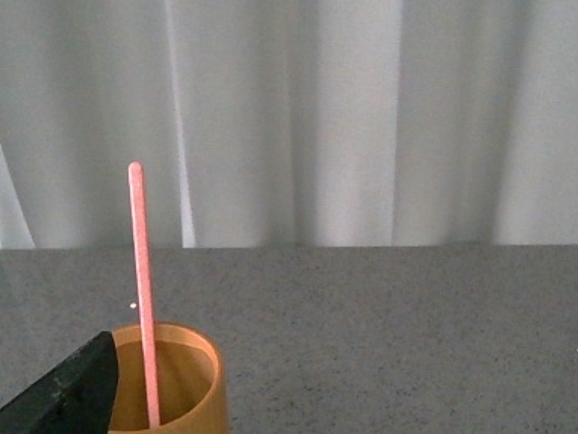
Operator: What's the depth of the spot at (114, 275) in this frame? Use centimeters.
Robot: 60.1 cm
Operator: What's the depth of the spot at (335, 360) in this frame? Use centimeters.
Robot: 49.3 cm
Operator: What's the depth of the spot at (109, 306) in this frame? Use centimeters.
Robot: 56.1 cm
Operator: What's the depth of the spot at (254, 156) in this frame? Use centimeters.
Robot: 59.7 cm
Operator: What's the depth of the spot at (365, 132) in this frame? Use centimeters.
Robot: 57.5 cm
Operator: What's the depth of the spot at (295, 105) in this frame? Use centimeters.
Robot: 59.2 cm
